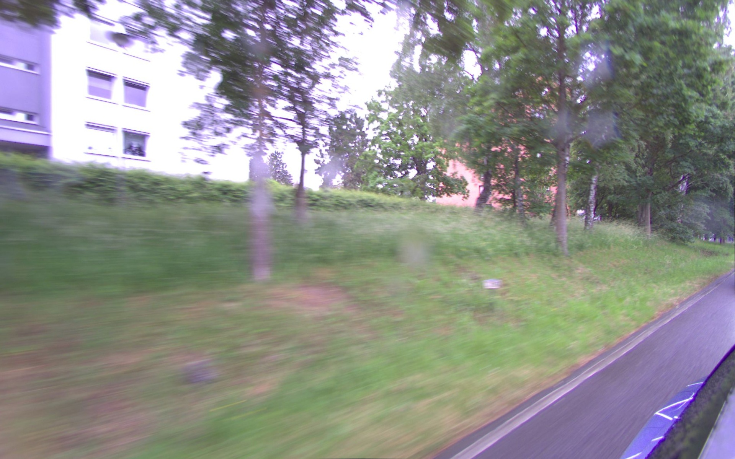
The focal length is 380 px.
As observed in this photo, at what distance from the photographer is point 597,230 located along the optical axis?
52.4ft

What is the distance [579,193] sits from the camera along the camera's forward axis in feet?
80.5

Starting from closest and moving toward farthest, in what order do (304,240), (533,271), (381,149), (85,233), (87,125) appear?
1. (85,233)
2. (304,240)
3. (533,271)
4. (87,125)
5. (381,149)

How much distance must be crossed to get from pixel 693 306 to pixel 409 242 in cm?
557

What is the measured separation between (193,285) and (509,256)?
26.2 feet

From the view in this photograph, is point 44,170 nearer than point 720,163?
Yes

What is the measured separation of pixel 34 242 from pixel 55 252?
35cm

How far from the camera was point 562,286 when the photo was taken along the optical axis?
29.4 feet

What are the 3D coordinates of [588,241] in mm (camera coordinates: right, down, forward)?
(8142, 569, 13725)

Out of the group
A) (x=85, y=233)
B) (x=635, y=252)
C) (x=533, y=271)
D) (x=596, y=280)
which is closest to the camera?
(x=85, y=233)

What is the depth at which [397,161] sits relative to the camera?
3272 cm

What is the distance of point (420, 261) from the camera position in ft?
26.5

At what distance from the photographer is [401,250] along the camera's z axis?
805 cm

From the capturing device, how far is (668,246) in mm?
21129

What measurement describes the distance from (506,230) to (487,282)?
17.5 ft

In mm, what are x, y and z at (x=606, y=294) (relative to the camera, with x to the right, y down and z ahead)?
(5270, 1433, 8193)

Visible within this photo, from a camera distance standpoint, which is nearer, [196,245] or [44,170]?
[196,245]

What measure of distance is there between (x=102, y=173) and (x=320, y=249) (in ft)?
36.4

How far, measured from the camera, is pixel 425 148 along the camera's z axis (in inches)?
1197

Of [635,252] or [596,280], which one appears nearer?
[596,280]

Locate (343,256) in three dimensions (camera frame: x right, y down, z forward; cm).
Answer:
(-35, 57, 702)

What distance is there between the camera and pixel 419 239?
8.78 m

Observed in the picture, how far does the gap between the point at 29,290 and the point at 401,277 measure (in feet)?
16.9
